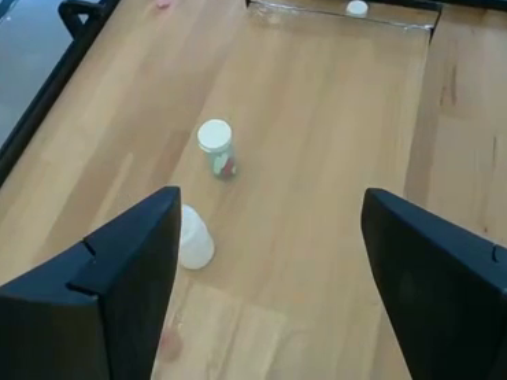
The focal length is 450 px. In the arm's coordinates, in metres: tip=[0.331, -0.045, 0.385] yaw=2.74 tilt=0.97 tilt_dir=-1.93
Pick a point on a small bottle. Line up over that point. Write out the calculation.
Small bottle: pixel (214, 133)
Where the gripper would land: (272, 366)
Offset right in the picture ≈ -0.036 m
Offset up in the picture ≈ 0.154 m
Picture right, in the arm's axes = (cos(yaw), sin(yaw)) = (cos(2.74), sin(2.74)) = (-0.920, 0.391)
Picture up, in the arm's axes = (-sin(yaw), cos(yaw)) = (-0.391, -0.920)
Move = offset right · picture right + offset up · picture up = -0.036 · (-0.920, 0.391) + 0.154 · (-0.391, -0.920) = (-0.027, -0.156) m
Goal = tip + move = (0.331, -0.045) + (-0.027, -0.156) = (0.304, -0.201) m
Length of the move = √((-0.027)² + (-0.156)²) = 0.158 m
Lined up before moving (within 0.02 m)? 0.158 ≥ 0.02, so no
